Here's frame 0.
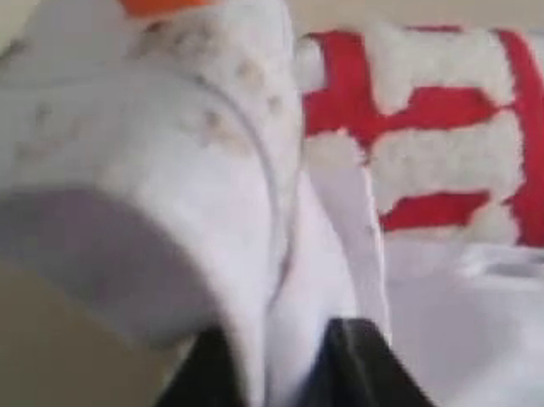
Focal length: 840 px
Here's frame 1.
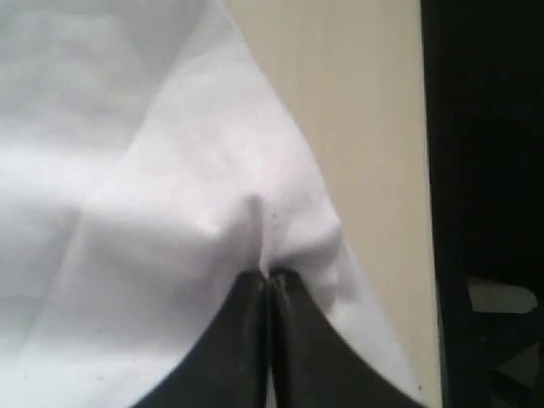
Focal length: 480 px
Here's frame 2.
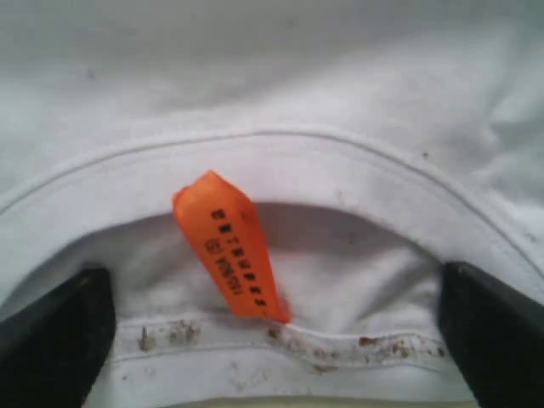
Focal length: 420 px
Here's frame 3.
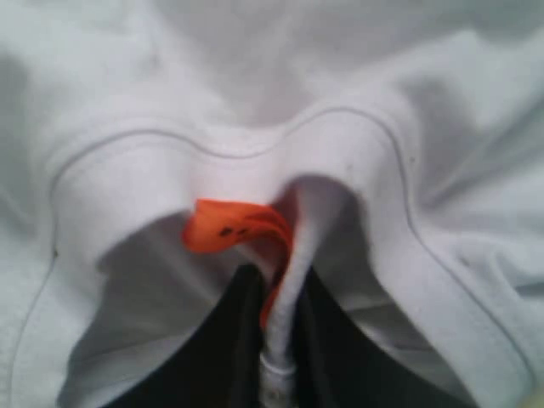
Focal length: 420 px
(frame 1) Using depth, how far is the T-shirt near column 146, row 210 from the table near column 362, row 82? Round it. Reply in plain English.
In the real scene, the T-shirt near column 146, row 210 and the table near column 362, row 82 are separated by 8 cm, point to point.
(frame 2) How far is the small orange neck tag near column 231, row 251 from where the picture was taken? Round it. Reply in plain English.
The camera is separated from the small orange neck tag near column 231, row 251 by 11 cm.
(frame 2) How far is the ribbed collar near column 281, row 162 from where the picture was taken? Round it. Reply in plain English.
The camera sees the ribbed collar near column 281, row 162 at a depth of 11 cm.
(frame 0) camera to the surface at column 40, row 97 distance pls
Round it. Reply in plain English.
The distance from the camera to the surface at column 40, row 97 is 11 cm.
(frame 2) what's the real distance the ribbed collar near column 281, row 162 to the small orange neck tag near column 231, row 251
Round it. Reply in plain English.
The straight-line distance between the ribbed collar near column 281, row 162 and the small orange neck tag near column 231, row 251 is 3 cm.
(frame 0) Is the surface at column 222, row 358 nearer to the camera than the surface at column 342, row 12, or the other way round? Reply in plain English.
For the surface at column 342, row 12 versus the surface at column 222, row 358, closer to the camera is the surface at column 222, row 358.
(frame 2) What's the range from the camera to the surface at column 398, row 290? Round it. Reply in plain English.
The estimated depth of the surface at column 398, row 290 from the camera is 12 cm.
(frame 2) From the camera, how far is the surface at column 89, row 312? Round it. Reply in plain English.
The distance between the lens and the surface at column 89, row 312 is 11 cm.
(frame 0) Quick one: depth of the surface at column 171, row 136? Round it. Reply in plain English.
The camera depth at the surface at column 171, row 136 is 10 cm.
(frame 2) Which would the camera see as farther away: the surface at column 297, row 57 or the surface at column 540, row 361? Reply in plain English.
Of the surface at column 297, row 57 and the surface at column 540, row 361, the more remote from the camera is the surface at column 297, row 57.
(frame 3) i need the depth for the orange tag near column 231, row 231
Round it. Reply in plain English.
The depth of the orange tag near column 231, row 231 is 11 cm.
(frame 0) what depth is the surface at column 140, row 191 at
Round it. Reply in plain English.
From where the picture was taken, the surface at column 140, row 191 is about 10 cm away.
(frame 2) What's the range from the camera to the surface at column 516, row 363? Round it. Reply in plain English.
The distance from the camera to the surface at column 516, row 363 is 9 cm.
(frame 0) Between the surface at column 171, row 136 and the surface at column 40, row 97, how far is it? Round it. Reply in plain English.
In the real scene, the surface at column 40, row 97 and the surface at column 171, row 136 are separated by 2 cm, point to point.
